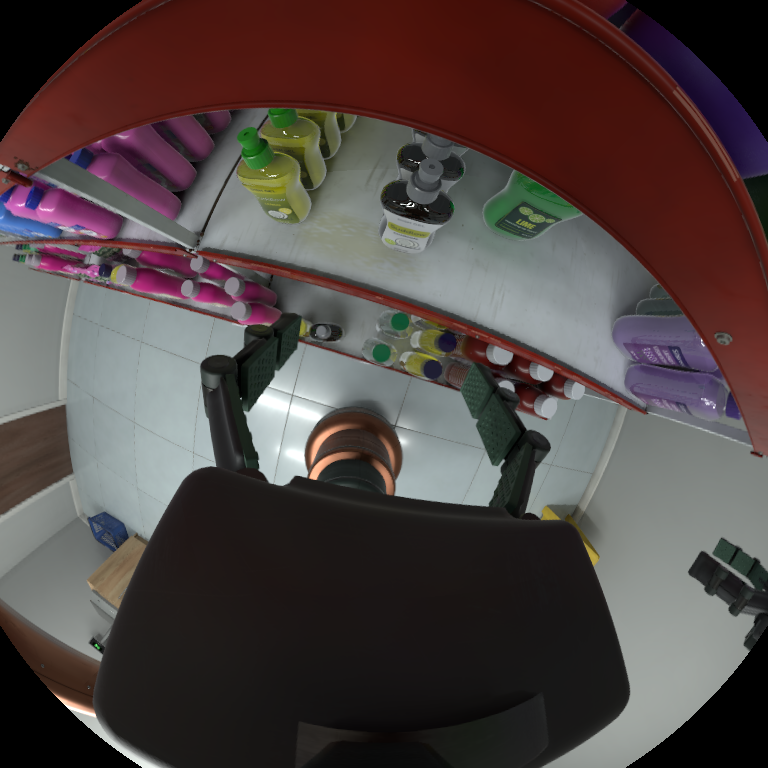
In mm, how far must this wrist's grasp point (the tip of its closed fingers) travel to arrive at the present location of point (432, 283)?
209

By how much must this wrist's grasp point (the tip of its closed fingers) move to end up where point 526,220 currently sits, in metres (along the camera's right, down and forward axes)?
(0.172, -0.184, 0.090)

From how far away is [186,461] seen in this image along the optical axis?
1474 millimetres

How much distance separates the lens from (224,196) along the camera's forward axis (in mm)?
291

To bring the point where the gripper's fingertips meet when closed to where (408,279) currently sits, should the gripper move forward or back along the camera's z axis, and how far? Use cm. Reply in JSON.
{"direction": "forward", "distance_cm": 16.0}

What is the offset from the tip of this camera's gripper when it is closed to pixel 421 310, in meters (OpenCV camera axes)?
(0.045, -0.076, 0.156)

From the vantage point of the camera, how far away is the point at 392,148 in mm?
298

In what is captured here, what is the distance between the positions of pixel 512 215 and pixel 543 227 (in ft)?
0.150

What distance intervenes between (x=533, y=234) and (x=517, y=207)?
2.57 inches

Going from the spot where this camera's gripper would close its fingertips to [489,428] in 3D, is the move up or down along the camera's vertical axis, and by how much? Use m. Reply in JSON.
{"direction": "down", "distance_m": 0.039}

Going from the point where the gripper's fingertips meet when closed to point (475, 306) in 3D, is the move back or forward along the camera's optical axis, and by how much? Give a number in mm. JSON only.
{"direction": "forward", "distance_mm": 172}

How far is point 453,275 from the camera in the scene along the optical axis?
0.333m

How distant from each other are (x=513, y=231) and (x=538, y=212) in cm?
6.4

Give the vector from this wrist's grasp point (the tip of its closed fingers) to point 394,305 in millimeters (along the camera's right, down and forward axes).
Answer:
(13, -90, 186)

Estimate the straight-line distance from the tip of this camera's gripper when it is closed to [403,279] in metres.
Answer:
0.201

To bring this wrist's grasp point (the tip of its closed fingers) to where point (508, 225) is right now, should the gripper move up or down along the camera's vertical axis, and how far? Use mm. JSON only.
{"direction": "up", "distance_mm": 189}

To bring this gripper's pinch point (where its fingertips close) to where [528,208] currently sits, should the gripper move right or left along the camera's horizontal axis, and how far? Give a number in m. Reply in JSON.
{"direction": "right", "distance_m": 0.162}

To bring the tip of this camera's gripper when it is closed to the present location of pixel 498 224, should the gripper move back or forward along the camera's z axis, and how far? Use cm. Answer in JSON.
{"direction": "forward", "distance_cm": 12.4}

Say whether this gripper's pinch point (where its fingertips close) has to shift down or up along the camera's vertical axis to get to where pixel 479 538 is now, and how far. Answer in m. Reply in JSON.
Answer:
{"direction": "down", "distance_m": 0.044}

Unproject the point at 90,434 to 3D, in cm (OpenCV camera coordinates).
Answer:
(-259.4, 44.6, 137.4)
